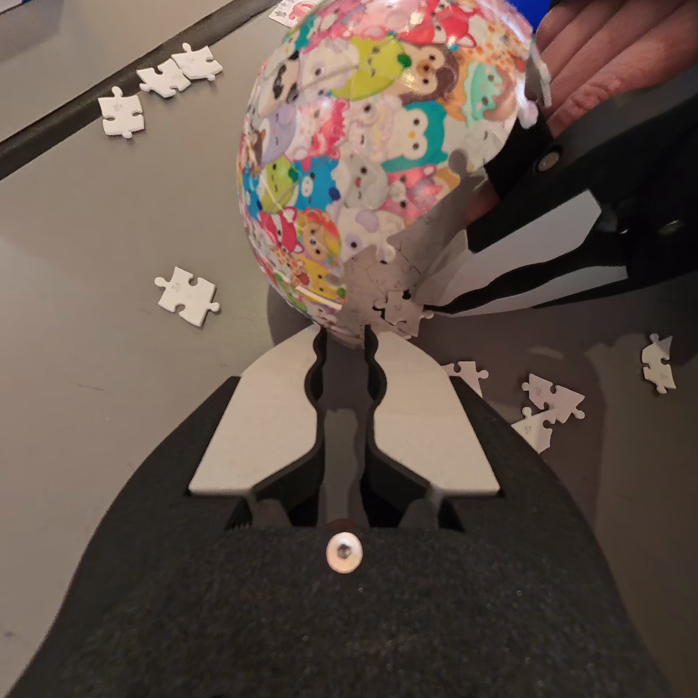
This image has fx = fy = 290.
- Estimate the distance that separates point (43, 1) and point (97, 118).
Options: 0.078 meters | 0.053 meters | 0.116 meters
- 0.116 meters
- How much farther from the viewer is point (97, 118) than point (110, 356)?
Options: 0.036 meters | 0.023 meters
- 0.036 meters
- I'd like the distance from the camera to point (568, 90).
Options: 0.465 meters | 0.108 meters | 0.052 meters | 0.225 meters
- 0.108 meters
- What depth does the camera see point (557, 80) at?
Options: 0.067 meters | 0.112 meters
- 0.112 meters
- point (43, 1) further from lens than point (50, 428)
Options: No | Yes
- Yes
